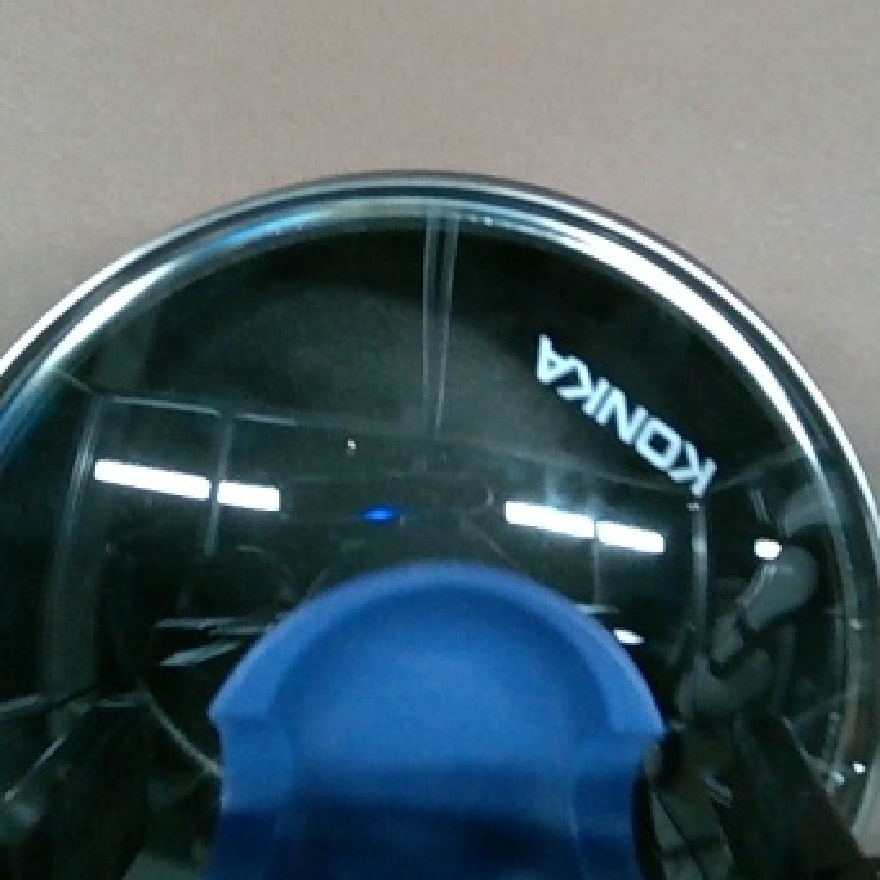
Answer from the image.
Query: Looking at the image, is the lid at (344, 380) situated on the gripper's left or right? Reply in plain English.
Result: Measured against the claw, the lid at (344, 380) lies left.
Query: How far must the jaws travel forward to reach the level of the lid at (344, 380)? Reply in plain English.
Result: Measured along the approach axis, the fingertips are short of the lid at (344, 380) by 2.2 cm.
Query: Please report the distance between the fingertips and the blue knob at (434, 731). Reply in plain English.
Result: The straight-line distance between the gripper tips and the blue knob at (434, 731) is 3.9 cm.
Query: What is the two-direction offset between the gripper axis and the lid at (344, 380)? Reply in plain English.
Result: The in-plane displacement from the gripper axis to the lid at (344, 380) amounts to 1.8 cm to the left and 6.3 cm up.
